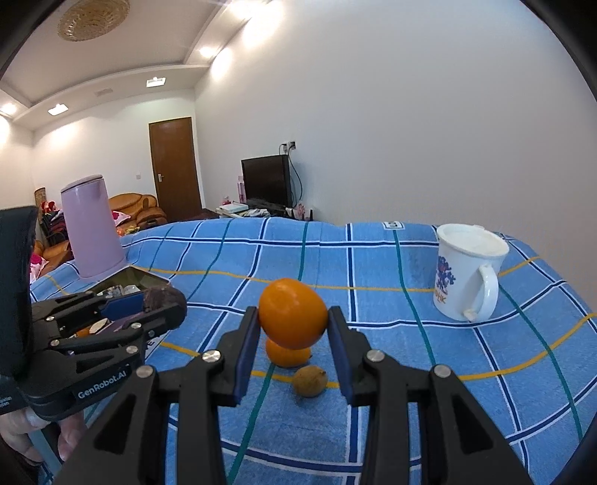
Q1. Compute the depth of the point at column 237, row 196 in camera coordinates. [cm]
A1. 295.4

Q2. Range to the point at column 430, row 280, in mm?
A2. 293

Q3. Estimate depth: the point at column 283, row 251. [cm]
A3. 37.7

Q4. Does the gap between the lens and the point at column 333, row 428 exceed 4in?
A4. yes

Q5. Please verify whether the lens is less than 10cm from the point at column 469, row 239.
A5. no

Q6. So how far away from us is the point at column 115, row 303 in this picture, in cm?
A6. 14.3

